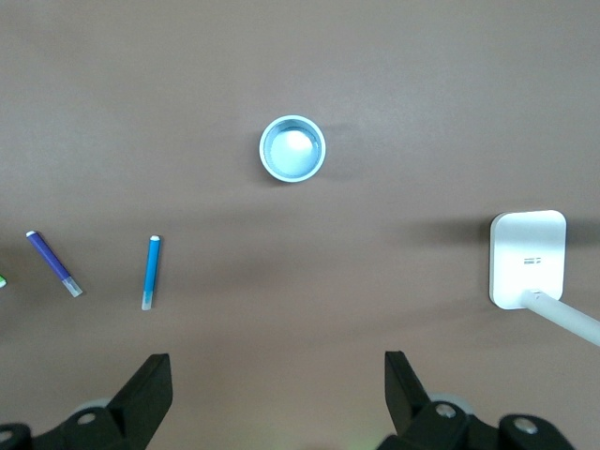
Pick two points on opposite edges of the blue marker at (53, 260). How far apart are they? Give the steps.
True span ≈ 13.1 cm
Endpoints: (30, 231), (79, 294)
Span in the image = √((79 − 30)² + (294 − 231)²) = 80 px
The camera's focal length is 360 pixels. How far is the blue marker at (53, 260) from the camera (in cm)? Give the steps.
Distance from the camera = focal length × true span ÷ span in the image = 360 × 13.1 ÷ 80 = 59.0 cm
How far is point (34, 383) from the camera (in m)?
0.67
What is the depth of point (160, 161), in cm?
59.2
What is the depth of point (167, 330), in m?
0.65
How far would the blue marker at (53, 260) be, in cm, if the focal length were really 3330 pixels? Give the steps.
Distance from the camera = focal length × true span ÷ span in the image = 3330 × 13.1 ÷ 80 = 545.3 cm
